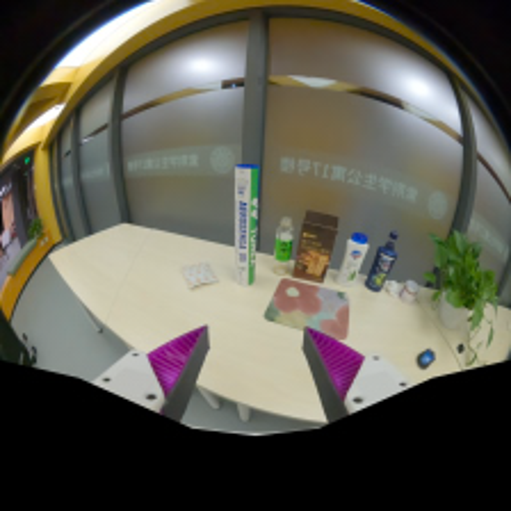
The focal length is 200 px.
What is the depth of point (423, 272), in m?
0.716
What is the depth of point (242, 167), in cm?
48.2
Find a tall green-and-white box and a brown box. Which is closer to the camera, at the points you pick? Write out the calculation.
Tall green-and-white box: at (245, 206), depth: about 52.7 cm
Brown box: at (315, 245), depth: about 62.9 cm
Comparison: 52.7 < 62.9
Answer: tall green-and-white box
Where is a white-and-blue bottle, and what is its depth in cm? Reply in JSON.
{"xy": [354, 256], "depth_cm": 61.6}
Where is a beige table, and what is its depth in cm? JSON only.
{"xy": [138, 286], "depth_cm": 63.6}
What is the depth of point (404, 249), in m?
0.714
